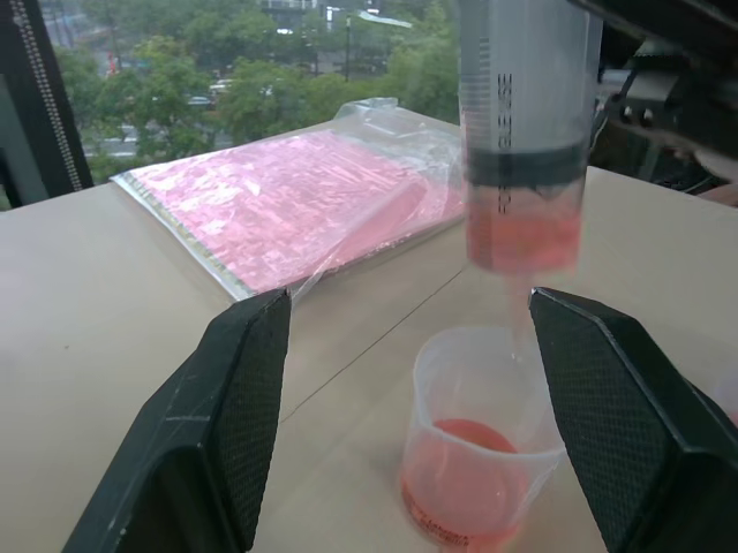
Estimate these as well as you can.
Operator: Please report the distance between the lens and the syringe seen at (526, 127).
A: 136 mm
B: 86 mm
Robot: A
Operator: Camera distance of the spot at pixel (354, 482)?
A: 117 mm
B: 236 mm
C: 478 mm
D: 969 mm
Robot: B
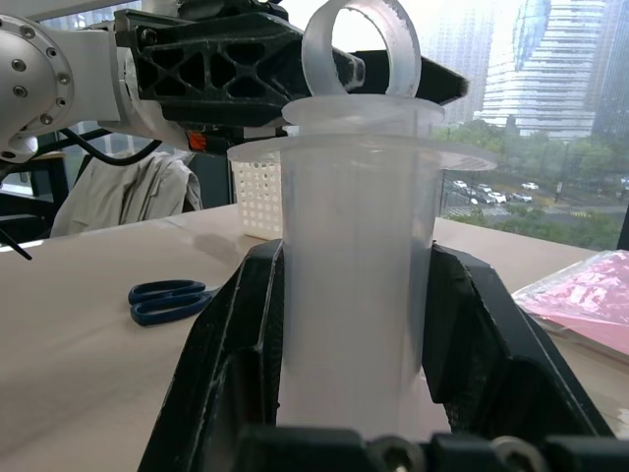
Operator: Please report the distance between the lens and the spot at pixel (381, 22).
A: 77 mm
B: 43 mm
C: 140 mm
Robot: A
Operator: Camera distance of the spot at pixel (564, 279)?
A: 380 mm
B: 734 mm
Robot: A
